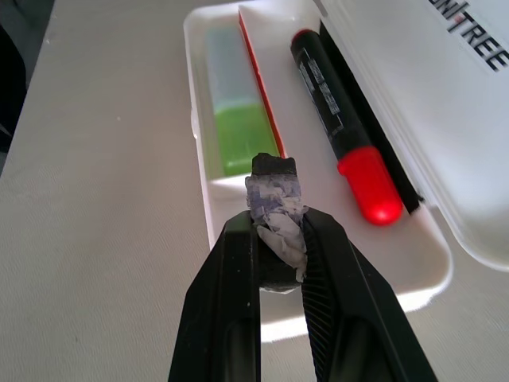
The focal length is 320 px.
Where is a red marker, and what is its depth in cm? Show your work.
Position in the image: (361, 165)
Endpoints: (328, 136), (359, 120)
Span in pixels = √((359 - 328)² + (136 - 120)²) = 35 px
Actual span ≈ 1.7 cm
Distance from the camera = focal length × actual span / span in pixels = 320 × 1.7 / 35 = 15.5 cm
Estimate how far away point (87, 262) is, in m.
0.15
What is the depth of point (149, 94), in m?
0.21
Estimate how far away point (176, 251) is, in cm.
15.3
